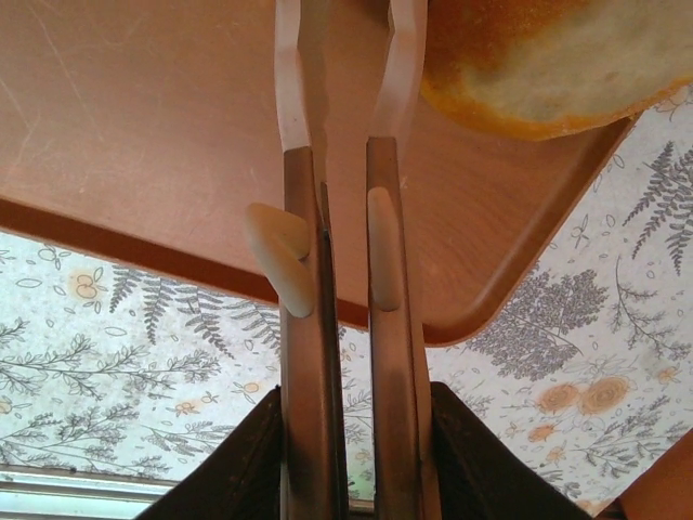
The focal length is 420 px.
Prompt: Looking at a transparency of this image from its reverse side, is the oblong golden roll seen at (x=523, y=69) to the left or right?
Response: left

Prompt: From the camera's view, to which side is the oblong golden roll seen at (x=523, y=69) displaced from the gripper, right or left?
Response: right

Prompt: Reading the photo right to left like a line of Arabic text, do you come to the tray seen at (x=141, y=145) after or before the photo's centre?
Response: after

